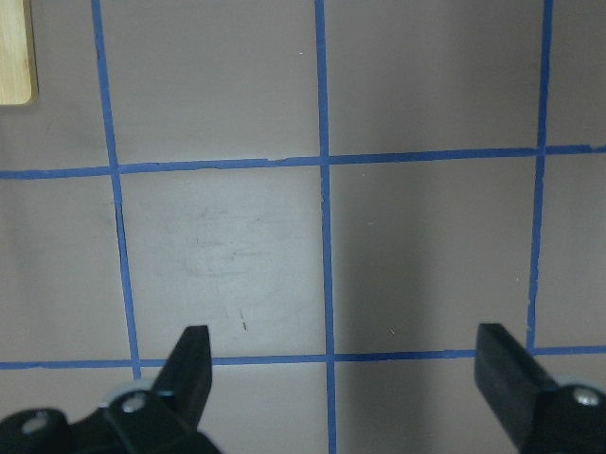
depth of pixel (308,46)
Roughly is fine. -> 473 mm
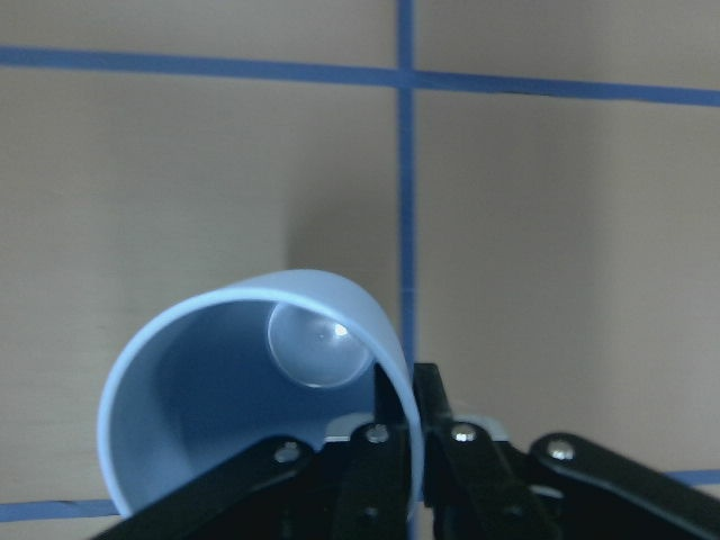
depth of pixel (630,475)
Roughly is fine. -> 98 mm
